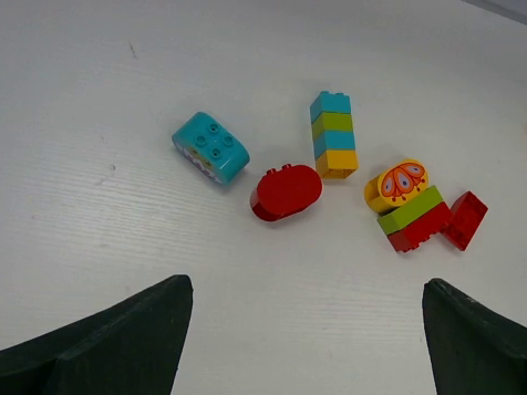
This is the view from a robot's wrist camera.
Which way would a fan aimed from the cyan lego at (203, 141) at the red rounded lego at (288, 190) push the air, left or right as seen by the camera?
Right.
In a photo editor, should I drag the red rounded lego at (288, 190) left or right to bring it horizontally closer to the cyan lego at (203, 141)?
Left.
